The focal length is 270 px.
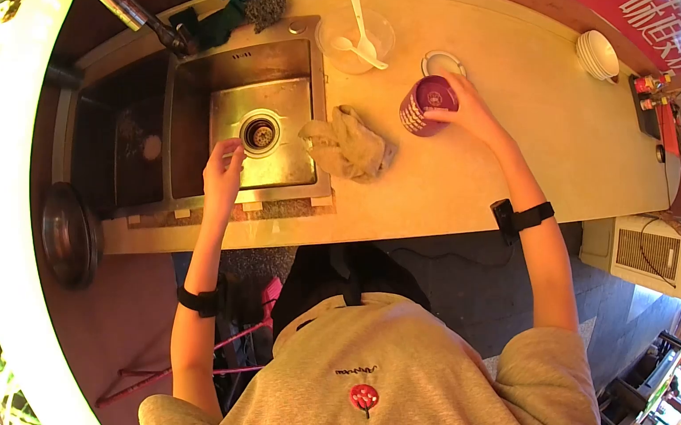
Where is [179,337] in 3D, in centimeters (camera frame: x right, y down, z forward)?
(-21.3, 16.2, 28.6)

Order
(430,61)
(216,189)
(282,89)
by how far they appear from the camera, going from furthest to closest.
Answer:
(282,89) → (430,61) → (216,189)

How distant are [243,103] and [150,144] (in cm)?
33.0

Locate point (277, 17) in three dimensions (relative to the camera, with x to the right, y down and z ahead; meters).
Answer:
(-0.130, -0.417, 0.457)

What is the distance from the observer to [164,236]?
0.507 metres

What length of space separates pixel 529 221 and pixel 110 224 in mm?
845

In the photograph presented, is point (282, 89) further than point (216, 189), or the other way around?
point (282, 89)

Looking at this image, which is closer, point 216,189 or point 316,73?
point 216,189

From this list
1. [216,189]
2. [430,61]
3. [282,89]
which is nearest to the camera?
[216,189]

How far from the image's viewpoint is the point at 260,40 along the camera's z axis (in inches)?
19.05

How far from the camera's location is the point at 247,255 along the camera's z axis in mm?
1373

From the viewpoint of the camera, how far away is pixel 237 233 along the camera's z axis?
0.512 metres

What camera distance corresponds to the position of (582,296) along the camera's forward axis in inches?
63.52

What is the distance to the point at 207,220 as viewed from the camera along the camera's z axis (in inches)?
12.69

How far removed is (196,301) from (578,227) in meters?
2.146

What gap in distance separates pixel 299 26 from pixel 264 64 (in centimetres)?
14.5

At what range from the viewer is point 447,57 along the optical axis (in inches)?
18.85

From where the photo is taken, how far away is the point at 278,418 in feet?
0.543

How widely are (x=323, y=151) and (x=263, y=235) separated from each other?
0.196 metres

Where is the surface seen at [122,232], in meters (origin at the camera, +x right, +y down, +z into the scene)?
(-0.524, 0.040, 0.499)

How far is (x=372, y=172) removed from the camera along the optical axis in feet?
1.536

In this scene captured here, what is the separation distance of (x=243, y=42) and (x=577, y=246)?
223.5 cm
